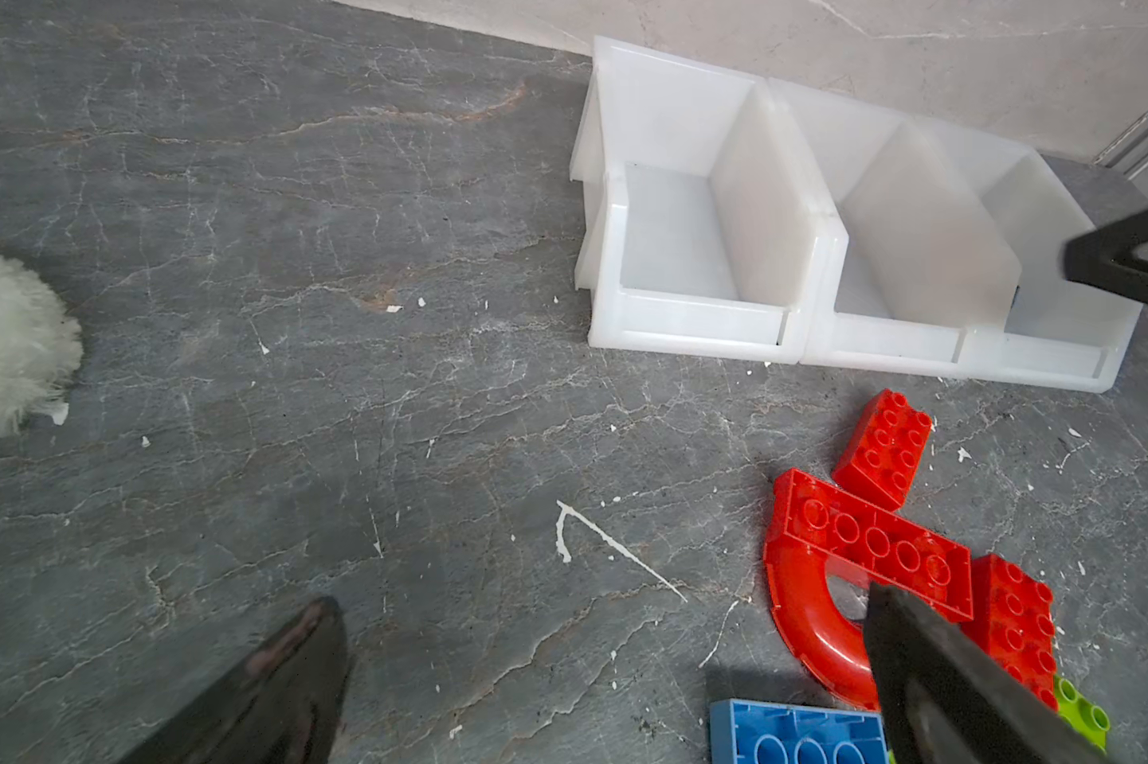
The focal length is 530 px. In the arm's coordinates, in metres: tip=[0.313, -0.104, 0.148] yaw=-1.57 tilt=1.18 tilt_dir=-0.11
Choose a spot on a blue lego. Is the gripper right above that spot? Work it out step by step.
Blue lego: pixel (798, 760)
Where the gripper would land: (516, 728)
Offset right in the picture ≈ 0.106 m
Offset up in the picture ≈ -0.009 m
Picture right, in the arm's axes = (cos(yaw), sin(yaw)) = (cos(-1.57), sin(-1.57)) = (0.001, -1.000)
Picture up, in the arm's axes = (-sin(yaw), cos(yaw)) = (1.000, 0.001)
Move = offset right × picture right + offset up × picture up = 0.106 × (0.001, -1.000) + (-0.009) × (1.000, 0.001) = (-0.009, -0.106) m
Target = tip + move = (0.313, -0.104) + (-0.009, -0.106) = (0.304, -0.210) m
Distance to move = √((-0.009)² + (-0.106)²) = 0.106 m
Lined up (within 0.02 m)? 0.106 ≥ 0.02, so no
